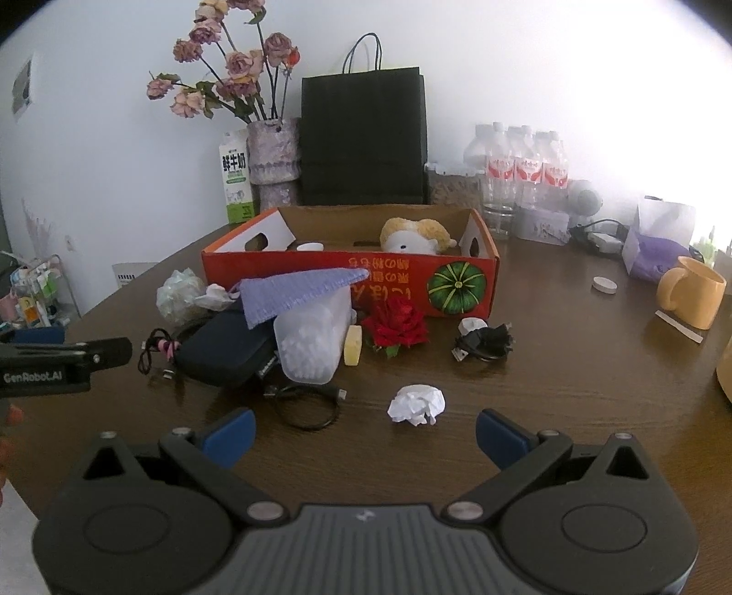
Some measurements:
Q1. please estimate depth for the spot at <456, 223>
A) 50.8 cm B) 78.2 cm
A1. A)

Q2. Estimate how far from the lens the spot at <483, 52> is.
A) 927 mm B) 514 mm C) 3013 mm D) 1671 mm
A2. B)

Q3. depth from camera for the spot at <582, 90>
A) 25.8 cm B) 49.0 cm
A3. B)

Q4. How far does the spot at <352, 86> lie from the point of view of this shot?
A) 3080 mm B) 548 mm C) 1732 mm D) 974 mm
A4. B)

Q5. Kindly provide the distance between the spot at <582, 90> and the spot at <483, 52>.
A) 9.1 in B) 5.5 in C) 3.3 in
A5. A)

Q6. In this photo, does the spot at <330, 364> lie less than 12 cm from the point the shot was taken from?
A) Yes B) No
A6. B)

